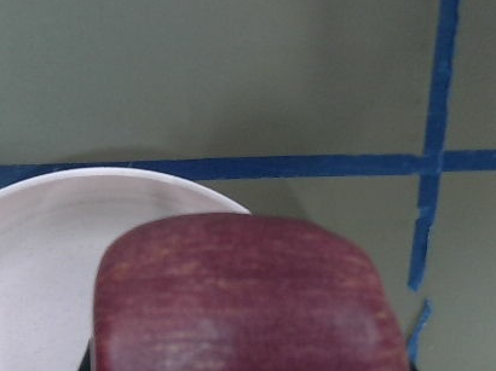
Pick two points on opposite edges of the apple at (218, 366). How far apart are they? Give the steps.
True size: about 6.5 cm
Edge pixels: (92, 366), (408, 366)
Apparent size = 408 - 92 = 316 px
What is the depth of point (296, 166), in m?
0.256
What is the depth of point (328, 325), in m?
0.111
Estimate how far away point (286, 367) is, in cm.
10.7
